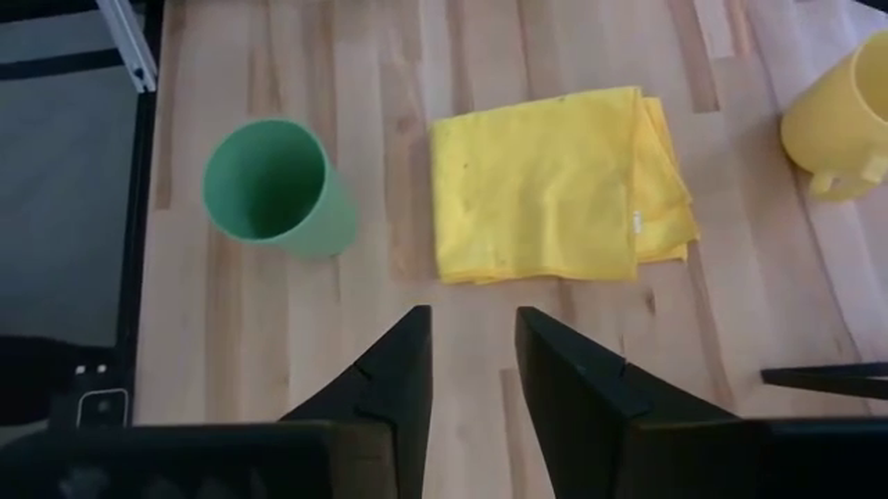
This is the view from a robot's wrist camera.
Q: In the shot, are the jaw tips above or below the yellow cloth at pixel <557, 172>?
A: Below.
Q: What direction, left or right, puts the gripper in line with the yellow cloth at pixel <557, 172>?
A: Right.
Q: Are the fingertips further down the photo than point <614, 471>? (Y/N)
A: N.
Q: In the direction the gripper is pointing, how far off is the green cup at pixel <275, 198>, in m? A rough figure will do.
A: About 0.27 m.
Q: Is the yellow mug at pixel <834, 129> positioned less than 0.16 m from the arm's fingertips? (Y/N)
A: N.
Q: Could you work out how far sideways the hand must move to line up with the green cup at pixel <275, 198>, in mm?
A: 150 mm to the left.
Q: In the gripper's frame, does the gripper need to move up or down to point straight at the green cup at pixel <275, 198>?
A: Down.
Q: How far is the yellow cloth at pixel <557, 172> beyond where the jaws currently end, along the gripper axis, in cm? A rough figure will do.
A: About 29 cm.
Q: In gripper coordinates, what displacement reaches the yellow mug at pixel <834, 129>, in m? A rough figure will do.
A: 0.28 m to the right, then 0.02 m up, then 0.25 m forward.
